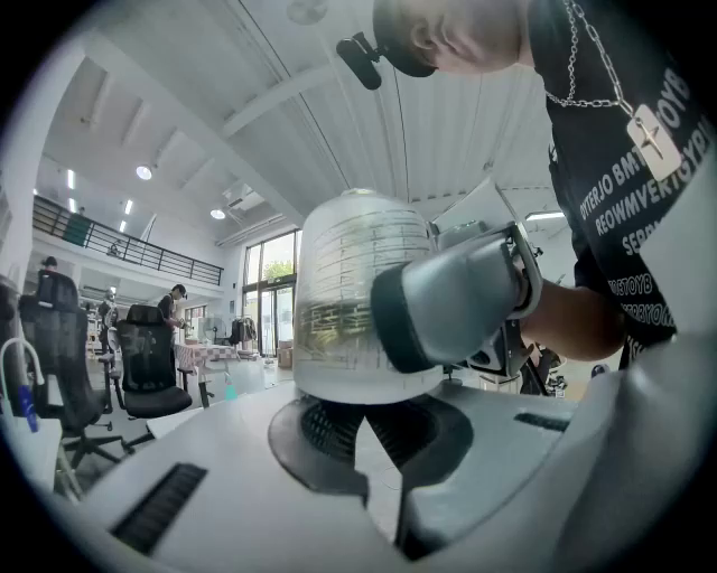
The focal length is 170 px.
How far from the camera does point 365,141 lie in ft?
4.501

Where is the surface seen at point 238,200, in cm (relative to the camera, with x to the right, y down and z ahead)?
(-374.6, -261.5, 425.9)

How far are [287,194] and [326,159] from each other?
61.5 cm

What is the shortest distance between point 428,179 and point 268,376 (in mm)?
4676

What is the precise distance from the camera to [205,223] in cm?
539.9

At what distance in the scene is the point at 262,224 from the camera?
5562mm

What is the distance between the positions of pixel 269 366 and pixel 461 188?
5762 mm

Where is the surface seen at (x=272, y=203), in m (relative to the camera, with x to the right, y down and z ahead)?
(-1.026, -0.977, 1.768)

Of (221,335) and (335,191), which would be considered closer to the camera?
(335,191)

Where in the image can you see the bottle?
(359, 303)

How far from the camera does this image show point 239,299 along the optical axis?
5.870m

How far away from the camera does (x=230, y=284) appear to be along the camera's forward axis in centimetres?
604.6

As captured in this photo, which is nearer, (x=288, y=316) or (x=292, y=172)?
(x=292, y=172)

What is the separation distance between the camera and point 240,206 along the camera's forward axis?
516.4cm

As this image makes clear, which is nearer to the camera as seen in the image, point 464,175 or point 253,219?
point 464,175

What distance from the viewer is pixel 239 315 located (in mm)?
5715

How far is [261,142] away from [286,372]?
4.331 metres

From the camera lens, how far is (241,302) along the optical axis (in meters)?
5.930
